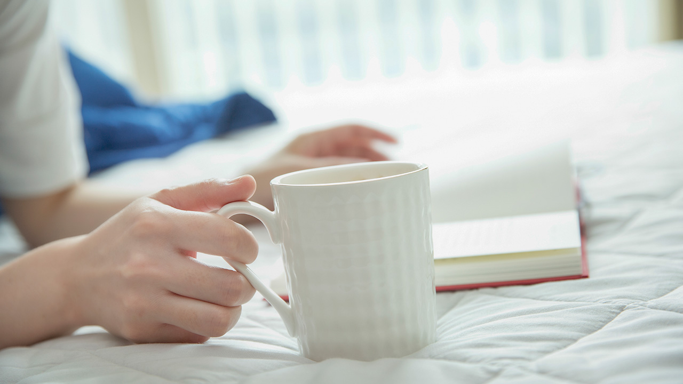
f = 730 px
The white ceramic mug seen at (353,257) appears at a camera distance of thirty-five centimetres.
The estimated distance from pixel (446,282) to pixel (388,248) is twelve centimetres.
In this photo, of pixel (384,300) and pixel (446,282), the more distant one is pixel (446,282).
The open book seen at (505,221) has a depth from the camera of fifty-two centimetres.
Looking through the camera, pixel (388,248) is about thirty-six centimetres away.
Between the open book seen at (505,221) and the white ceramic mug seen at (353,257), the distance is twenty centimetres.
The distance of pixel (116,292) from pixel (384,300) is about fifteen centimetres.
